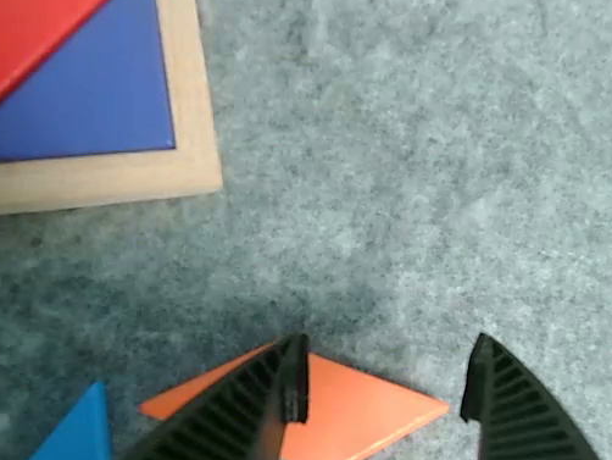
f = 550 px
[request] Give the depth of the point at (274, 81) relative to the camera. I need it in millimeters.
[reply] Around 157 millimeters.
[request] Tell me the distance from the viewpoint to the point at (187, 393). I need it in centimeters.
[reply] About 13.1 centimeters from the camera.
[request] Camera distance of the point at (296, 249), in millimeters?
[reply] I'd estimate 148 millimeters.
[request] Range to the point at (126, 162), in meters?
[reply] Approximately 0.135 meters.
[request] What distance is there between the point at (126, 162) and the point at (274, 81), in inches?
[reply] approx 1.9 inches
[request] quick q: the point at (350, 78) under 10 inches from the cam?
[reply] yes
